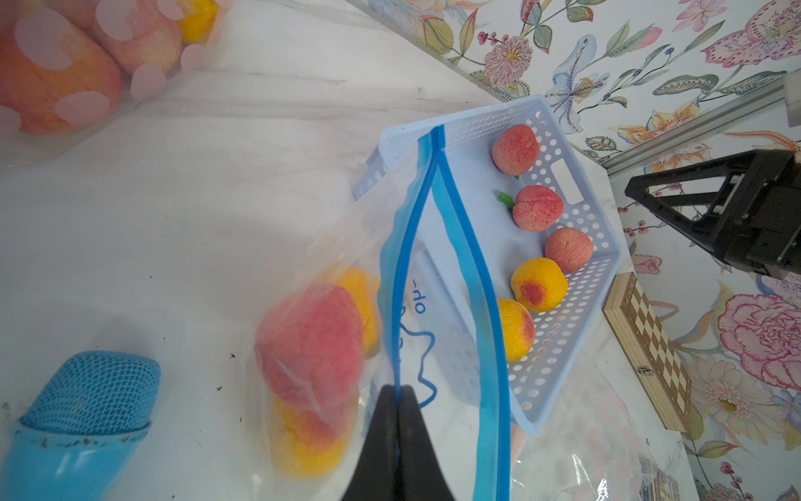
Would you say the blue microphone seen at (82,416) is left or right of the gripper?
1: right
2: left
2
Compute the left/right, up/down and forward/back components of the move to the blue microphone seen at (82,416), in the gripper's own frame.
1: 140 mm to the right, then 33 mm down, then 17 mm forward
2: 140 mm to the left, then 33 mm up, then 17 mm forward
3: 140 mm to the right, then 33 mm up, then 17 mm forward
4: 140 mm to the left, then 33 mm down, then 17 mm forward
4
